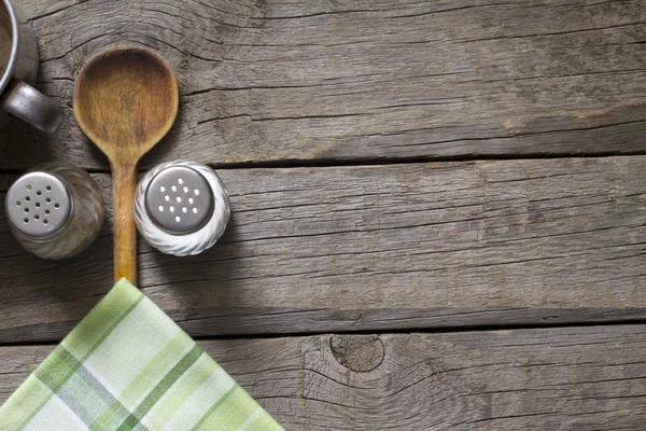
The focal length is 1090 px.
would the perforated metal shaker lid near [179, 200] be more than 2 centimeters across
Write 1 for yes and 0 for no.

1

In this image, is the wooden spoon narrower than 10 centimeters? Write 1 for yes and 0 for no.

1

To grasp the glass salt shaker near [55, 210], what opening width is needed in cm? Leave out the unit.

5.2

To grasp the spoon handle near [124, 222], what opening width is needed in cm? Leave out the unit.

1.1

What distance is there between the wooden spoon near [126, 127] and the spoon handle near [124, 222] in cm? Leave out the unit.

5.5

